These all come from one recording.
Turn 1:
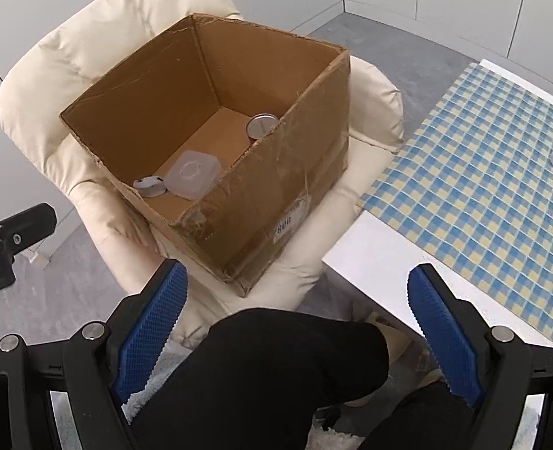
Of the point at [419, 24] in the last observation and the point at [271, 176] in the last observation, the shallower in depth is the point at [271, 176] in the last observation.
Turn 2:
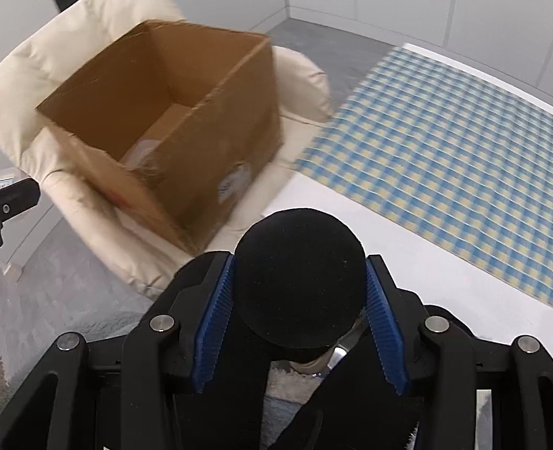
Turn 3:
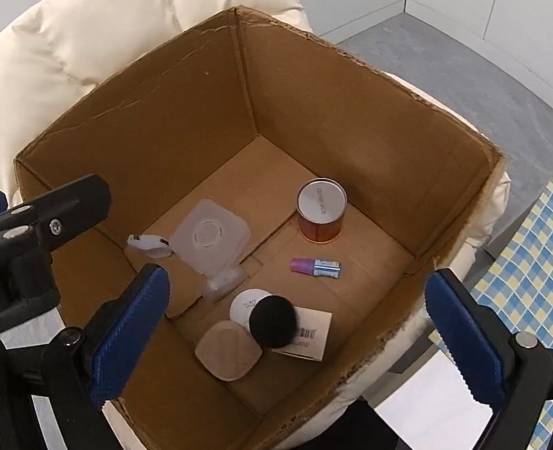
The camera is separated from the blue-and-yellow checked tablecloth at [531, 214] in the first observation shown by 36 cm.
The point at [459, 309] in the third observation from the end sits 8 cm from the camera.
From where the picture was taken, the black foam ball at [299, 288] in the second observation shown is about 11 cm away.
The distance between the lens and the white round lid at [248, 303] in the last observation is 35 cm.
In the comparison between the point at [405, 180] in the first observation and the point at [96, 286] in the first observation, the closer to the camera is the point at [405, 180] in the first observation.
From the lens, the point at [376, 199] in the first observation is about 42 cm away.
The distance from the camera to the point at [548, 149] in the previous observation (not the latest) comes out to 44 cm.
